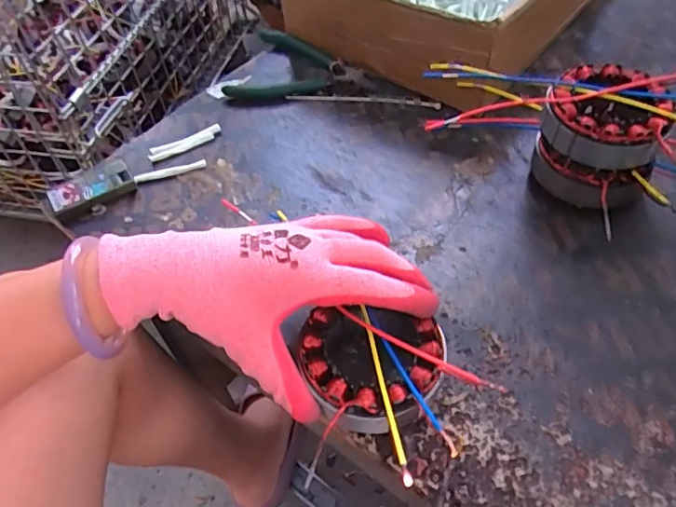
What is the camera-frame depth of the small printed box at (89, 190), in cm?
46.5
